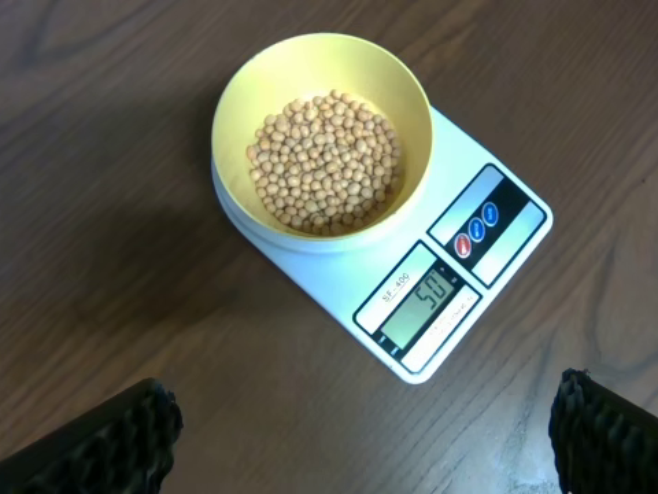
remaining stroke from the jaw tips to the pale-yellow bowl near (x=313, y=63) - 219 mm.
lateral correction for the white scale near (x=407, y=288) - Right.
the white scale near (x=407, y=288) forward offset from fingertips along the gripper's axis - 174 mm.
